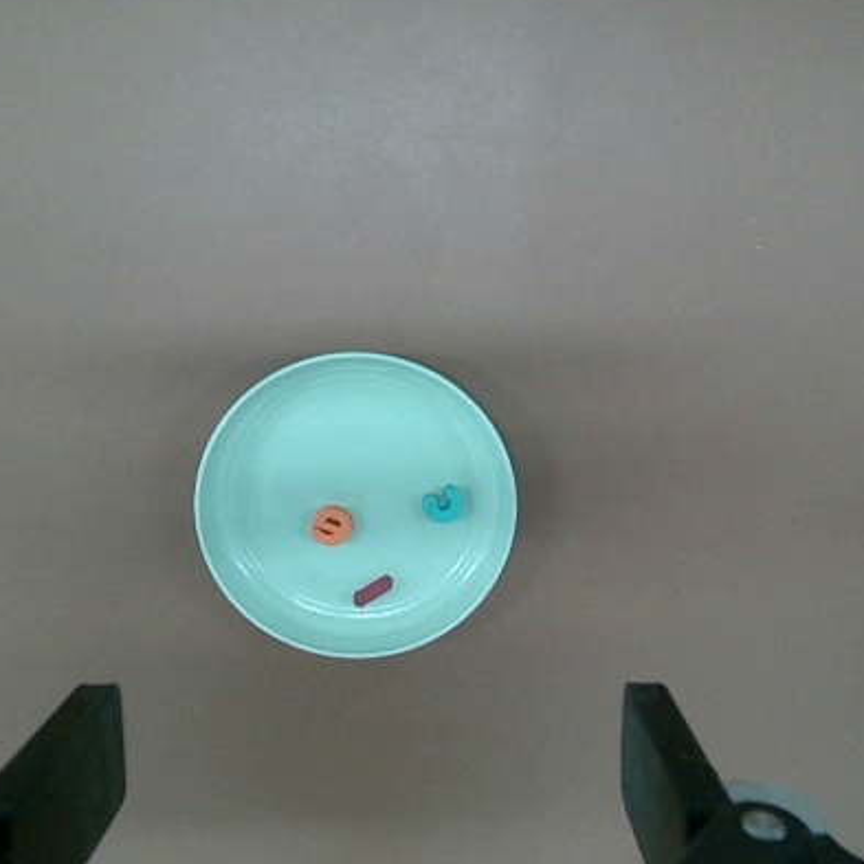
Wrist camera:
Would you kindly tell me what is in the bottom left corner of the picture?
It is one of the gripper's dark fingers.
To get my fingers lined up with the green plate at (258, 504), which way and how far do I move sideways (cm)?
9.9 cm left
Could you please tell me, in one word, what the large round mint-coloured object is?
Plate
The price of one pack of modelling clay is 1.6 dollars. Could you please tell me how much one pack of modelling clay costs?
1.6 dollars
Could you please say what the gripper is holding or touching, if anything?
The gripper isn't holding or touching anything.
